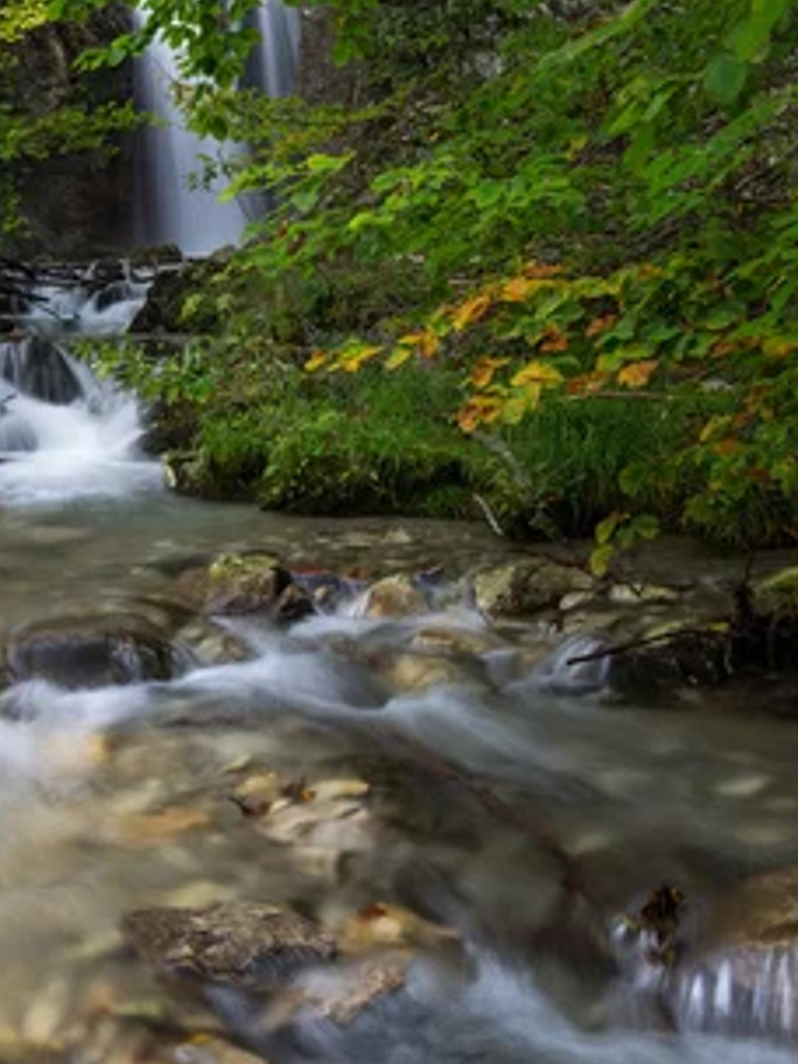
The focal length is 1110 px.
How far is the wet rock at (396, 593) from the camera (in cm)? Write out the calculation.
Edge pixels: (364, 611), (429, 591)
True size ~ 33.1 cm
Apparent size = sqrt((429 - 364)**2 + (611 - 591)**2) = 68 px
Distance = focal length * true size / apparent size = 1110 * 33.1 / 68 = 540.3 cm
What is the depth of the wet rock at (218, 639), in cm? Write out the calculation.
Edge pixels: (173, 647), (244, 637)
True size ~ 30.8 cm
Apparent size = sqrt((244 - 173)**2 + (647 - 637)**2) = 72 px
Distance = focal length * true size / apparent size = 1110 * 30.8 / 72 = 474.8 cm
